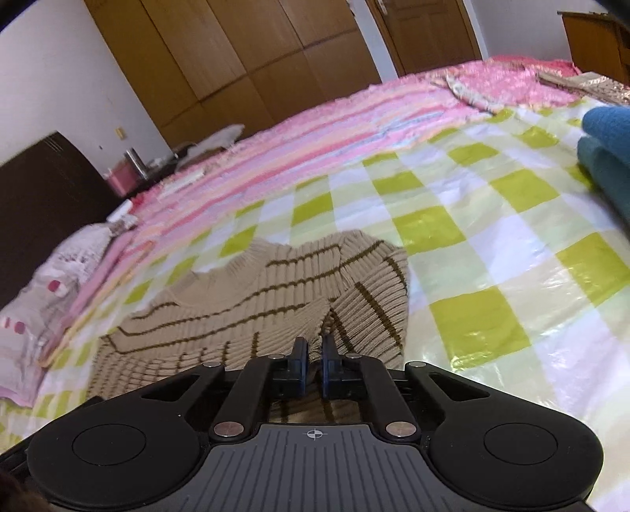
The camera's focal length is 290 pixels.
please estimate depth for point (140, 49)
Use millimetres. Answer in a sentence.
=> Point (140, 49) lies at roughly 1425 millimetres from the camera.
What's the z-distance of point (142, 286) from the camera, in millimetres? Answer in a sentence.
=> The distance from the camera to point (142, 286) is 462 millimetres.
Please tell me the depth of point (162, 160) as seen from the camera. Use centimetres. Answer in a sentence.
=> The depth of point (162, 160) is 147.8 centimetres.
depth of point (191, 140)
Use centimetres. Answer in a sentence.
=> The distance between the lens and point (191, 140) is 198.0 centimetres.
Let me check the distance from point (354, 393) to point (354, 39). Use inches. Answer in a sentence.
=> The Euclidean distance from point (354, 393) to point (354, 39) measures 86.7 inches.
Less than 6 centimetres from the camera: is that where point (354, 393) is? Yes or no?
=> No
